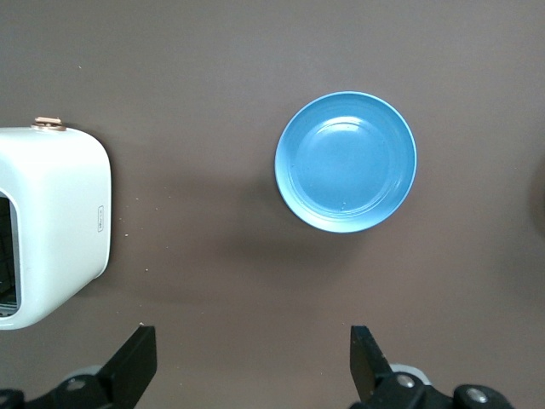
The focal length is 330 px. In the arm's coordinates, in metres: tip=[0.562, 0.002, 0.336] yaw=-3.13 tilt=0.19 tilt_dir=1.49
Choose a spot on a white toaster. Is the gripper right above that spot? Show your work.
White toaster: at (55, 175)
Going straight down, the gripper lands at: (272, 186)
Error right in the picture ≈ -0.235 m
Error up in the picture ≈ 0.045 m
Picture right, in the arm's axes = (cos(yaw), sin(yaw)) = (cos(-3.13), sin(-3.13)) = (-1.000, -0.012)
Picture up, in the arm's axes = (-sin(yaw), cos(yaw)) = (0.012, -1.000)
Move = error right · picture right + error up · picture up = -0.235 · (-1.000, -0.012) + 0.045 · (0.012, -1.000) = (0.236, -0.042) m
Goal = tip + move = (0.562, 0.002) + (0.236, -0.042) = (0.798, -0.040) m
Length of the move = √(0.236² + (-0.042)²) = 0.240 m
Lined up (within 0.02 m)? 0.240 ≥ 0.02, so no
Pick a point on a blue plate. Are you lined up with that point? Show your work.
Blue plate: at (345, 164)
Going straight down, the gripper lands at: (272, 186)
Error right in the picture ≈ 0.107 m
Error up in the picture ≈ 0.033 m
Picture right, in the arm's axes = (cos(yaw), sin(yaw)) = (cos(-3.13), sin(-3.13)) = (-1.000, -0.012)
Picture up, in the arm's axes = (-sin(yaw), cos(yaw)) = (0.012, -1.000)
Move = error right · picture right + error up · picture up = 0.107 · (-1.000, -0.012) + 0.033 · (0.012, -1.000) = (-0.107, -0.034) m
Goal = tip + move = (0.562, 0.002) + (-0.107, -0.034) = (0.455, -0.032) m
Length of the move = √((-0.107)² + (-0.034)²) = 0.112 m
Lined up (within 0.02 m)? 0.112 ≥ 0.02, so no
